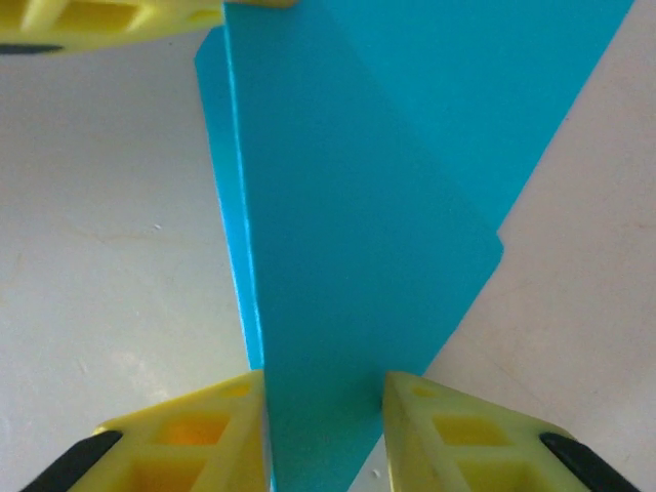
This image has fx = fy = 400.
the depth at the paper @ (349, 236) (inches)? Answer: ~4.2 in
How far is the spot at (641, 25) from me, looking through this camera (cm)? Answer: ~10.9 cm
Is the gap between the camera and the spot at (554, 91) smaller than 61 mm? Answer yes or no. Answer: no
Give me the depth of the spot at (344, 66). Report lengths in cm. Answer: ~11.1 cm
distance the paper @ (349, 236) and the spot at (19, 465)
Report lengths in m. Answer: ~0.111 m
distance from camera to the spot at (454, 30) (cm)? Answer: ~11.0 cm
